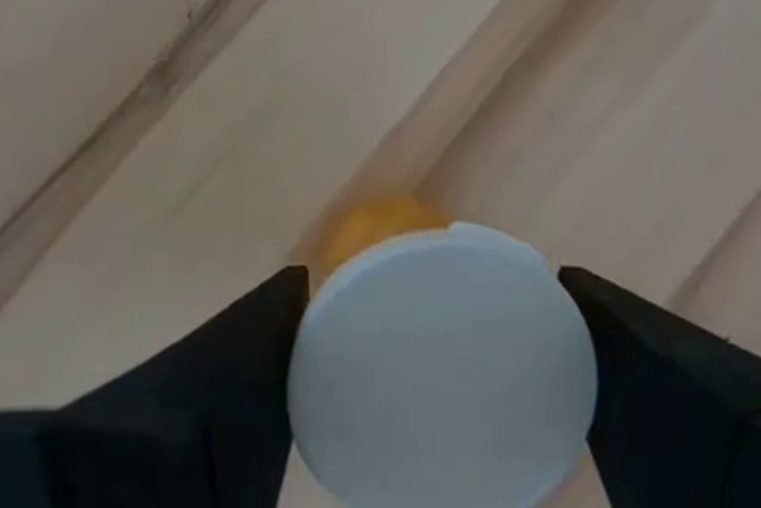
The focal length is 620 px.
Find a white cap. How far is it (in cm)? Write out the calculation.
Location: (442, 370)
Opposite edges: (297, 333), (591, 420)
Apparent span = √((591 − 297)² + (420 − 333)²) = 307 px
Physical span ≈ 4.4 cm
Distance from the camera = focal length × physical span ÷ apparent span = 620 × 4.4 ÷ 307 = 8.9 cm
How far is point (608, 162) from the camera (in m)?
0.167
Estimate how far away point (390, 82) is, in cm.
15.4
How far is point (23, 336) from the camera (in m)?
0.146
